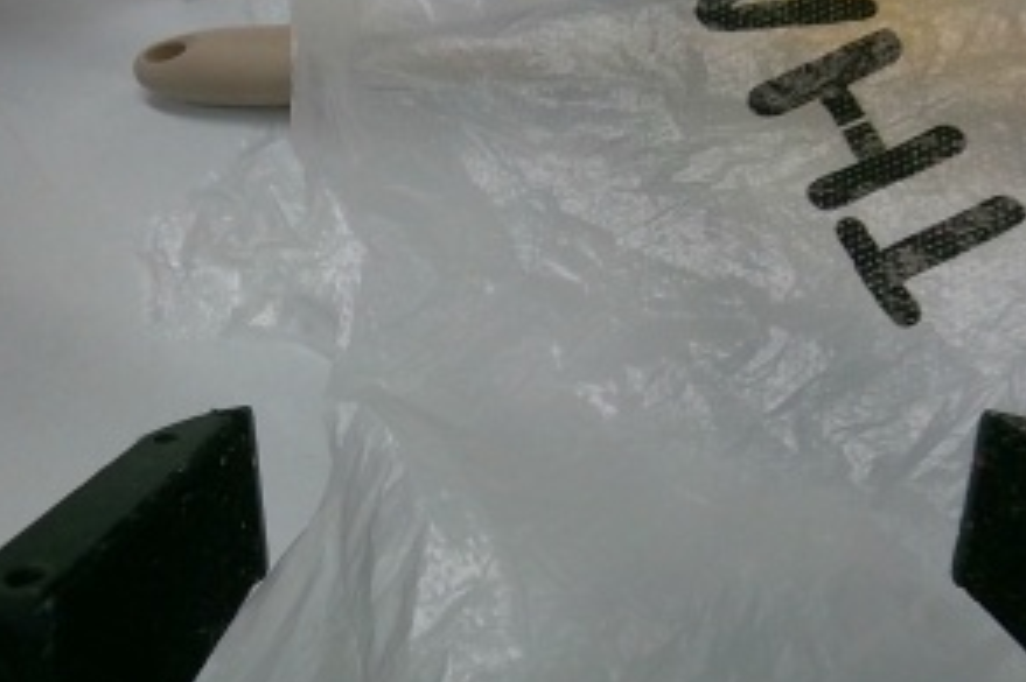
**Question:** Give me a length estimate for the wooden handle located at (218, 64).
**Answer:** around 4.4 cm

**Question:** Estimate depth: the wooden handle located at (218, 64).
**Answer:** around 20.9 cm

